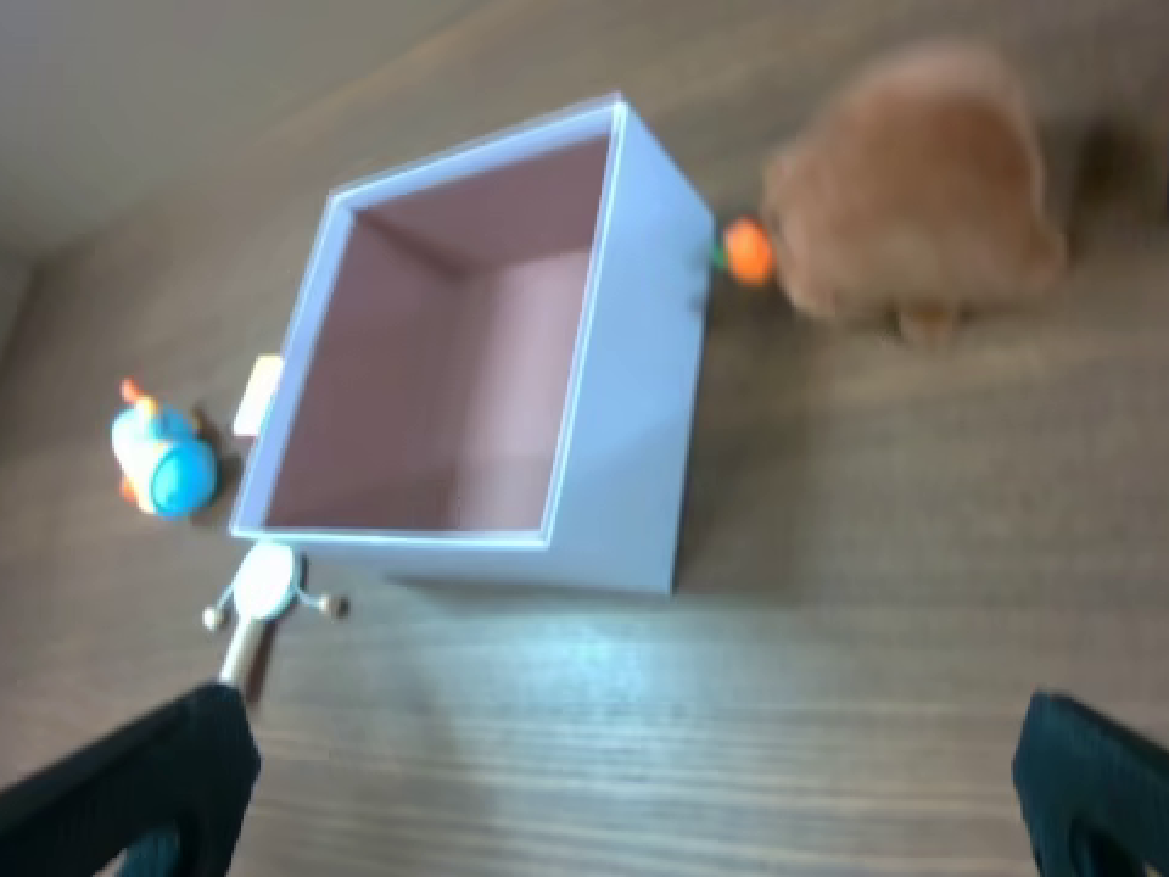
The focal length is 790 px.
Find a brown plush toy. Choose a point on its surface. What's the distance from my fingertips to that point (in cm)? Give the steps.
Where the fingertips would meet: pixel (631, 726), depth: about 9.5 cm
Brown plush toy: pixel (914, 235), depth: about 27.4 cm
Forward = object depth - fingertip depth = 27.4 - 9.5 = 17.9 cm
Right of the fingertips: about 9.8 cm
Down from the fingertips: about -10.5 cm
Distance = sqrt(forward^2 + right^2 + down^2) = sqrt(17.9^2 + 9.8^2 + (-10.5)^2) = 22.9 cm
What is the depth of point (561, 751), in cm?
34.3
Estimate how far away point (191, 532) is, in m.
0.55
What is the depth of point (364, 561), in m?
0.39
